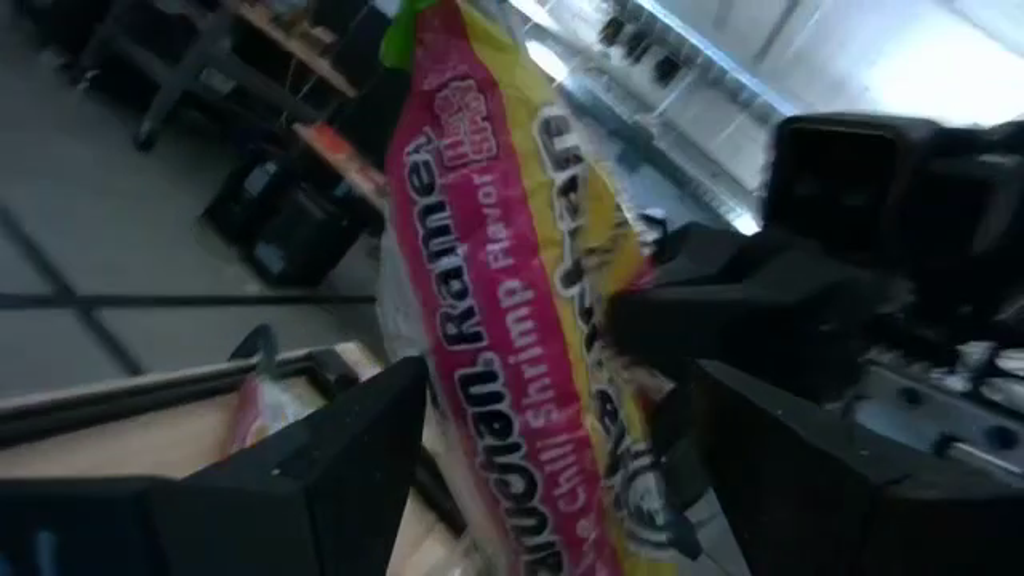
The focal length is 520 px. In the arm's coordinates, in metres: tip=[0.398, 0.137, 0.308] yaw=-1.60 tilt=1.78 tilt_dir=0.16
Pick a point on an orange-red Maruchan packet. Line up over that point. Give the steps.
Orange-red Maruchan packet: at (517, 240)
Where the gripper would land: (563, 383)
Error right in the picture ≈ -0.027 m
Error up in the picture ≈ -0.006 m, ignoring height (the point only appears above the landing spot because of the viewpoint)
Picture right, in the arm's axes = (cos(yaw), sin(yaw)) = (cos(-1.60), sin(-1.60)) = (-0.029, -1.000)
Picture up, in the arm's axes = (-sin(yaw), cos(yaw)) = (1.000, -0.029)
Move = error right × picture right + error up × picture up = -0.027 × (-0.029, -1.000) + (-0.006) × (1.000, -0.029) = (-0.005, 0.027) m
Goal = tip + move = (0.398, 0.137) + (-0.005, 0.027) = (0.393, 0.164) m
Distance to move = √((-0.005)² + 0.027²) = 0.027 m
Lined up before moving (within 0.02 m)? 0.027 ≥ 0.02, so no
